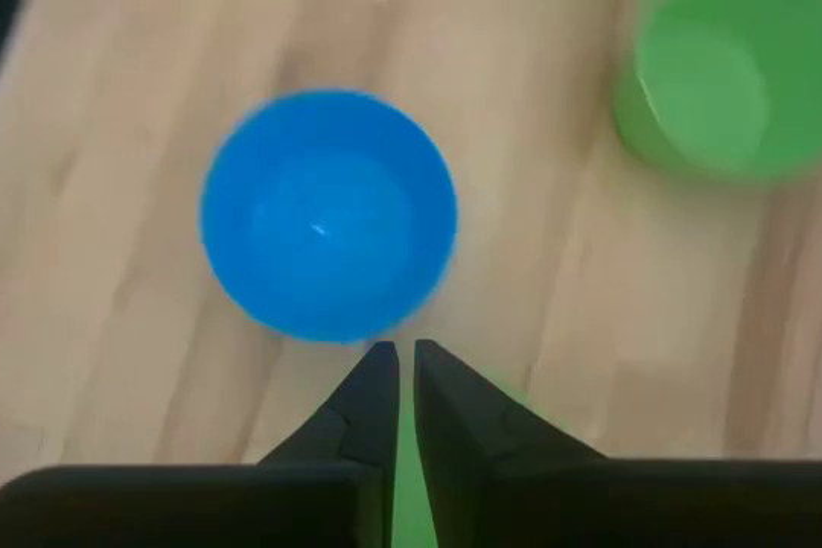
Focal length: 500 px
How far left or right should I steer the arm to line up with the green bowl located at (735, 86)?
A: left: 20.9 cm
B: right: 20.9 cm
B: right: 20.9 cm
what's the forward distance to the blue bowl located at (329, 204) from the fingertips along the approach axis
A: 9.0 cm
B: 17.3 cm
B: 17.3 cm
Determine the left-right offset of the blue bowl located at (329, 204) from the fingertips.
A: right: 2.9 cm
B: left: 2.9 cm
B: left: 2.9 cm
Up or down in my own frame, to aim at the green bowl located at (735, 86)?
A: down
B: up
B: up
How far ahead of the fingertips, along the gripper's axis, is the green bowl located at (735, 86)?
A: 6.8 cm
B: 12.0 cm
C: 21.3 cm
D: 3.8 cm
C: 21.3 cm
